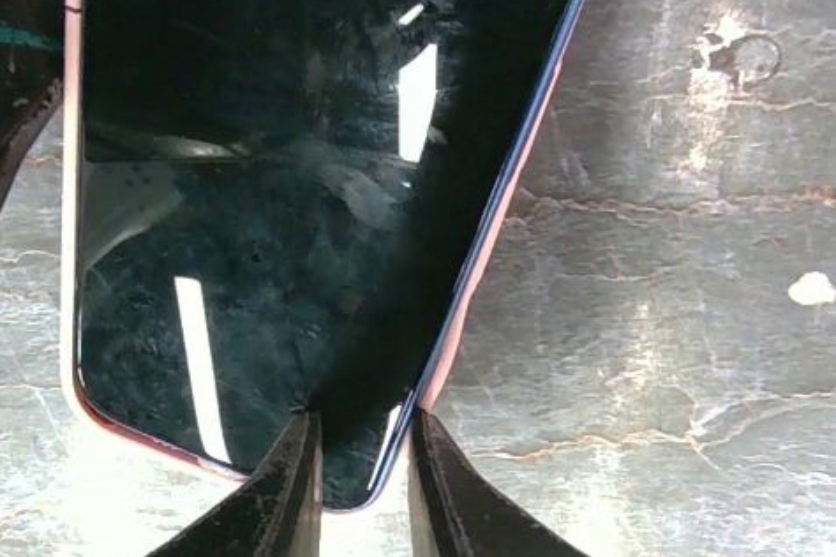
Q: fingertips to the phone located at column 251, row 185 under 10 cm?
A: yes
